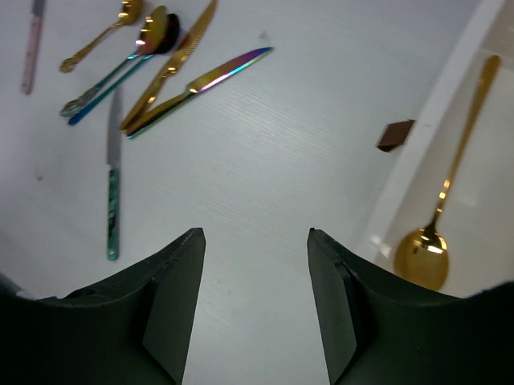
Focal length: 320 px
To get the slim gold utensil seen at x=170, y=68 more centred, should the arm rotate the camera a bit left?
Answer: yes
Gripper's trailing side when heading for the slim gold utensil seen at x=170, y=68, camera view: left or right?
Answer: right
